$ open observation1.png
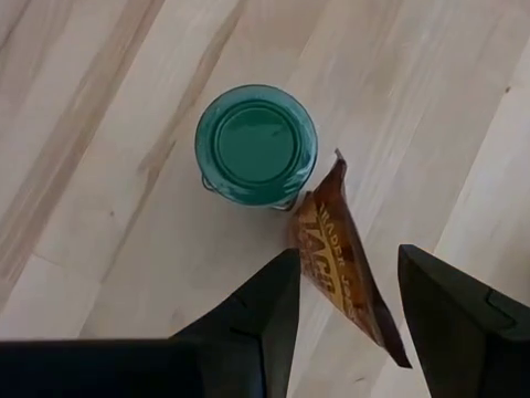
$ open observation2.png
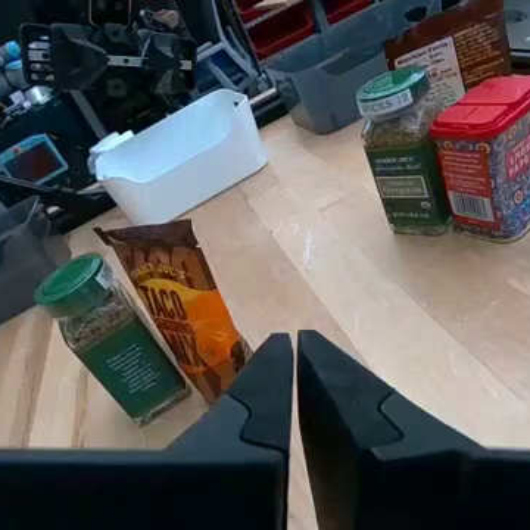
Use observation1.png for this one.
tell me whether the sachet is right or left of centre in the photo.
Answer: Right.
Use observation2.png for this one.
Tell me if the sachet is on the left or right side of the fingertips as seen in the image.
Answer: Left.
